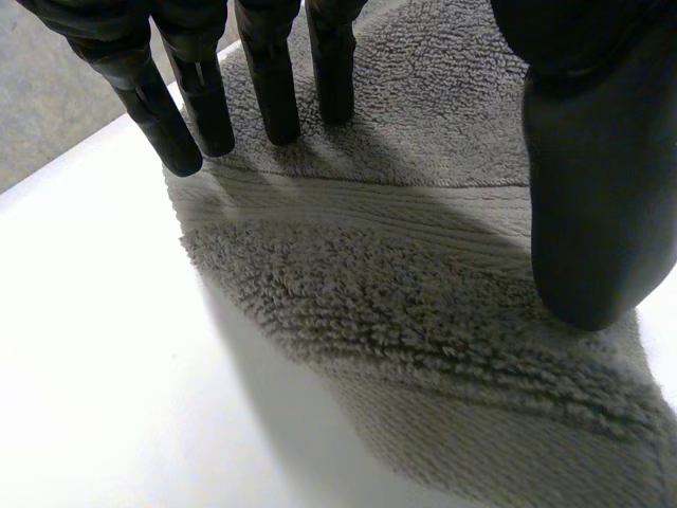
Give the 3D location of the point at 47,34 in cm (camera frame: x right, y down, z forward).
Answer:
(-39.2, -29.9, 55.2)

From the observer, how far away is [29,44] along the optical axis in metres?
0.548

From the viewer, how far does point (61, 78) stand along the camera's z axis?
0.578 metres

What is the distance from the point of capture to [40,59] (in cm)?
55.9

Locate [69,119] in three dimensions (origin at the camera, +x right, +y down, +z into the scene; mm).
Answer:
(-395, -202, 601)

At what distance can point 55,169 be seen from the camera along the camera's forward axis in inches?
19.61

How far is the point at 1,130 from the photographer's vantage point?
1.868 ft

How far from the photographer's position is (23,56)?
0.550 m

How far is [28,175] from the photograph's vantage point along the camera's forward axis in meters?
0.603

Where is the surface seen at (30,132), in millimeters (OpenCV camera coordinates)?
(-440, -178, 585)

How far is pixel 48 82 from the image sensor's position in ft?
1.877

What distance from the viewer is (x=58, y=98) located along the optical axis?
586 mm
